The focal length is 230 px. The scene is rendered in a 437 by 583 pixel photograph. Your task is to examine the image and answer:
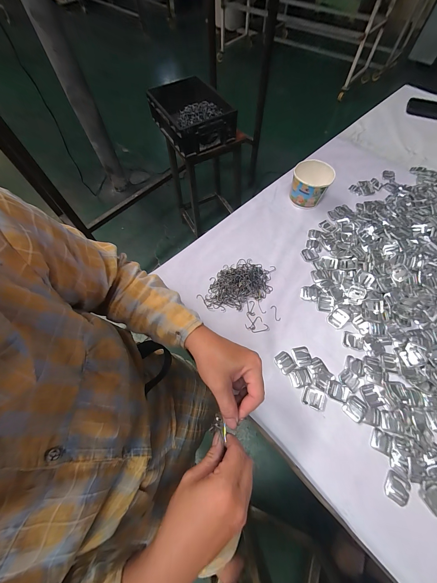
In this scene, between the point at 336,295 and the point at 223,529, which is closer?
the point at 223,529

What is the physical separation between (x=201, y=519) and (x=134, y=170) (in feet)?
6.915

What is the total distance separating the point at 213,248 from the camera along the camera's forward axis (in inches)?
20.89

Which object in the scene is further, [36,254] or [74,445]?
[74,445]

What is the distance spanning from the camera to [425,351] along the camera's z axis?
1.318 feet

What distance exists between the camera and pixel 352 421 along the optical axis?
1.224ft

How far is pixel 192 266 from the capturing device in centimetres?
51.2

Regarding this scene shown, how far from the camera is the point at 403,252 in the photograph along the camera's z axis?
47.1cm

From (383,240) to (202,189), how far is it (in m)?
1.684

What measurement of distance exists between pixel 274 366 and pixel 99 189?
184.0 cm

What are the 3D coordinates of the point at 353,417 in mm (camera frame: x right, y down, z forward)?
(221, 207, 374)

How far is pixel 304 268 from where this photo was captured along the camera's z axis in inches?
19.72

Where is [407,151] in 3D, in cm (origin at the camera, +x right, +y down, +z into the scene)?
(55.6, -41.2, 67.1)

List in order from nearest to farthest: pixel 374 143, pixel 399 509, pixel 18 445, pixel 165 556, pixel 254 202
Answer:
pixel 18 445 → pixel 165 556 → pixel 399 509 → pixel 254 202 → pixel 374 143

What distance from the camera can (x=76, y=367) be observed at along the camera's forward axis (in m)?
0.220

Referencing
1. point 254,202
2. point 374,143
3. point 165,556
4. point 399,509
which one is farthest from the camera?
point 374,143

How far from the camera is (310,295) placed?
471 mm

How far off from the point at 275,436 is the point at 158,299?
0.930 feet

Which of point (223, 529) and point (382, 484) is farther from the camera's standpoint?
point (382, 484)

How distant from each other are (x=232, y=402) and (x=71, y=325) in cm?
18.8

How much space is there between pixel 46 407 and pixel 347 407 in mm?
418

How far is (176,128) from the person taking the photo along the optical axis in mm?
834

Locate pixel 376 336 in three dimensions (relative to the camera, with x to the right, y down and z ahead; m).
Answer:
(0.296, 0.083, 0.428)
